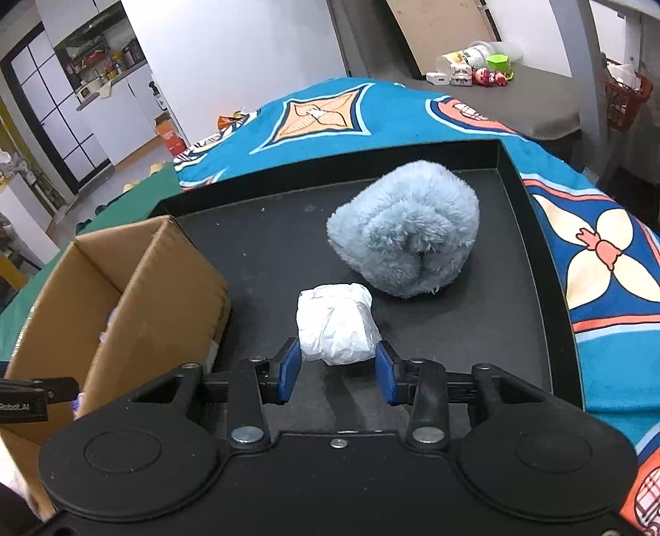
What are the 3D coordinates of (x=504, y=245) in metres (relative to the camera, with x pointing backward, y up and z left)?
(-0.195, 0.019, -0.118)

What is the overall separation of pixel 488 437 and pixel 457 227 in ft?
0.38

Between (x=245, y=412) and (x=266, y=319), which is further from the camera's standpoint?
(x=266, y=319)

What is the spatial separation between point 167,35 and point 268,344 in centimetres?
138.1

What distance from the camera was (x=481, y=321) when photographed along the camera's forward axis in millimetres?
169

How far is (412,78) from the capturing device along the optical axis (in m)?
0.55

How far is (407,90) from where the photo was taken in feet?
1.34

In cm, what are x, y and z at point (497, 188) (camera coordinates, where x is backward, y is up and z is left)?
(-22.7, 6.9, -13.3)

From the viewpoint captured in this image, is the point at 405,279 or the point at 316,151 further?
the point at 316,151

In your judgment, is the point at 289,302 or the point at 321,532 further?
the point at 289,302

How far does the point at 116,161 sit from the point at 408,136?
8.503 ft

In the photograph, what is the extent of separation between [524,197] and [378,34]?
546mm

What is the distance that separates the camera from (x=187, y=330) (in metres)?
0.16

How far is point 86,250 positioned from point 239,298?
15.2 cm

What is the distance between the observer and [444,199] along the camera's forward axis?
14.8cm

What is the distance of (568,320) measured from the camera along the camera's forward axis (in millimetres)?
125

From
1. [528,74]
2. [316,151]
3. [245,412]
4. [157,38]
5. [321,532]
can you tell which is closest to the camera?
[321,532]

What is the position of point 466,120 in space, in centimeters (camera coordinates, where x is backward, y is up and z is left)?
(-30.5, 17.5, -14.9)

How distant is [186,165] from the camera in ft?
1.49

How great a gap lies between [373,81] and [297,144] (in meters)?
0.23

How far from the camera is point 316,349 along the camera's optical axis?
12.6 cm

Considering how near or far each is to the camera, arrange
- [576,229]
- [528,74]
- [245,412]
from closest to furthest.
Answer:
[245,412] < [576,229] < [528,74]

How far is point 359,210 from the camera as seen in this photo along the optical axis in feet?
0.53
